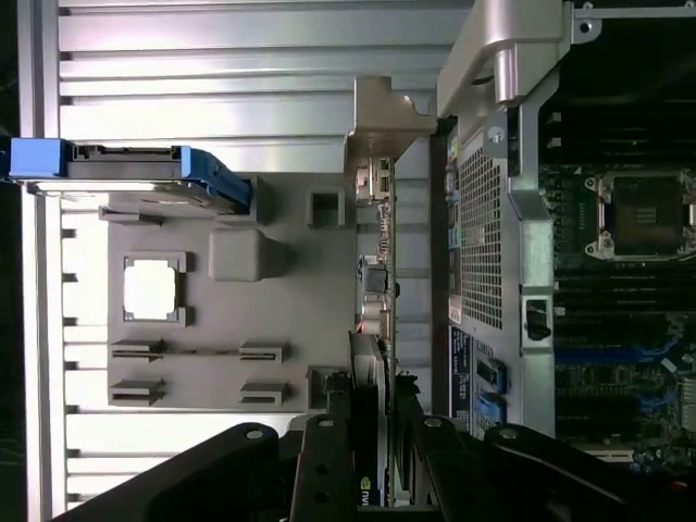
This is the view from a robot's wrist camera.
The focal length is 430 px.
Camera-to-spot at pixel x=199, y=280 range? Round it. 15 in
What's the camera's distance to the spot at pixel x=315, y=243? Round it. 15 in
Let me know the depth of the spot at pixel x=470, y=228. Round it. 12 in
The spot at pixel x=38, y=234 and the spot at pixel x=315, y=243: distance? Round it. 10 in
What is the distance between the camera and the spot at pixel x=94, y=173? Round it. 9 in
does the camera sit more than 30 in from the spot at pixel x=117, y=256
Return a boolean. false
Quick one: depth of the spot at pixel x=38, y=234? Round it. 15 in
What distance is the spot at pixel x=623, y=432 from the camera at? Round it. 14 in
